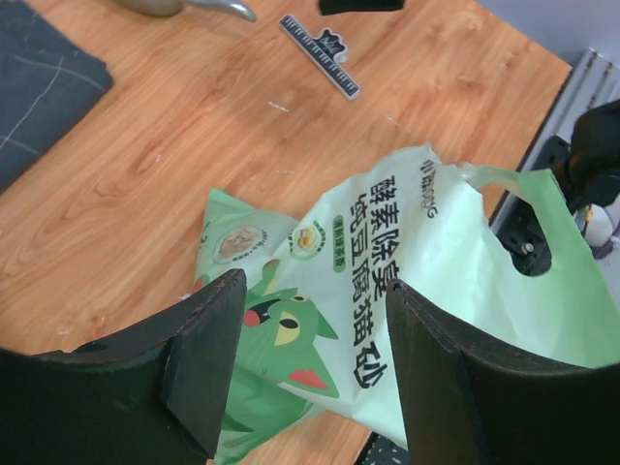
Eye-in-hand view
Query: If the robot shifts sideways to the camera's left, does it go away from or toward the dark grey folded cloth located at (39,86)?
Result: Toward.
Query: Which side of centre, left or right, is the only one the part of the dark grey folded cloth located at (39,86) is absent from?
Result: Right.
